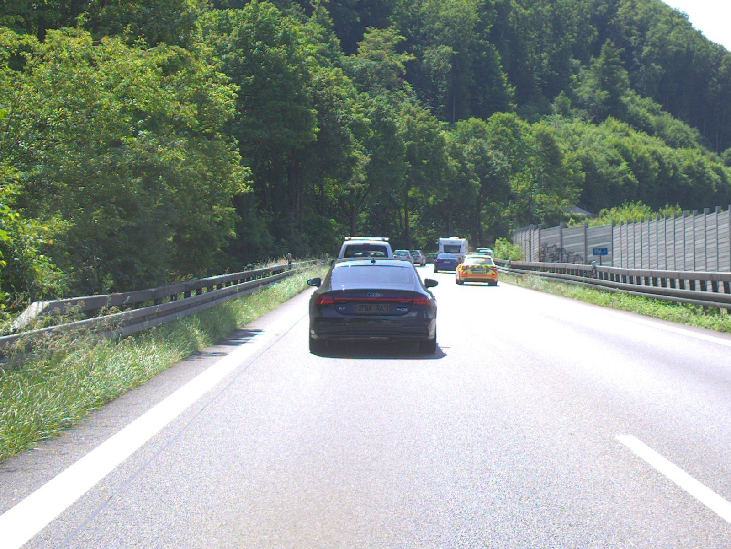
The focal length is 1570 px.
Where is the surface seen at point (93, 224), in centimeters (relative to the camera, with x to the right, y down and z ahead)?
(-392, -71, 2261)

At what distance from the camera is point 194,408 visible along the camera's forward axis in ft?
49.1

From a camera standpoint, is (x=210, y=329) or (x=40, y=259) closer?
(x=40, y=259)

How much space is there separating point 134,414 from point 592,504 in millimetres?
5992

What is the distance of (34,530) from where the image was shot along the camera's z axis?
8504mm

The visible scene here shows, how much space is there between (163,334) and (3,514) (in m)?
12.8

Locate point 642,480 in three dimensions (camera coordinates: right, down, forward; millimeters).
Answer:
(1865, 1374, 10512)

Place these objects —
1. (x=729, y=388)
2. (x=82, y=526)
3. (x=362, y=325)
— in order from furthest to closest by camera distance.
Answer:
(x=362, y=325) > (x=729, y=388) > (x=82, y=526)

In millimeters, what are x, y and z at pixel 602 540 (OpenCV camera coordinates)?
(1261, 1404, 8304)

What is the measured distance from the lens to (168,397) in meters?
15.9

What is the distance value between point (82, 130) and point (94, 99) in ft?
1.60

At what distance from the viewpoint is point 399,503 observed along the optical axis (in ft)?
30.9

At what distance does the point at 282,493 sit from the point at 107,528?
1655 mm

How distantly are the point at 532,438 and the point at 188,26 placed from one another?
62.8 feet

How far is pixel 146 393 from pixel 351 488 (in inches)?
262

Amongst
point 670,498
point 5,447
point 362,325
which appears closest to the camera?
point 670,498

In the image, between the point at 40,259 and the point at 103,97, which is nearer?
the point at 40,259

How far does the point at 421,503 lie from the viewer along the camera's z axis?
9.43 metres

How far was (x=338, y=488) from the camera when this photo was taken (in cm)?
1000

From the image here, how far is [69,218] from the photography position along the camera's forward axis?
20543 millimetres

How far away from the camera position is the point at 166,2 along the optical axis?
32.4 meters

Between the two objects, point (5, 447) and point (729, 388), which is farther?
point (729, 388)

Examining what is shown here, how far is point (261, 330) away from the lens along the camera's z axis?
2887 cm
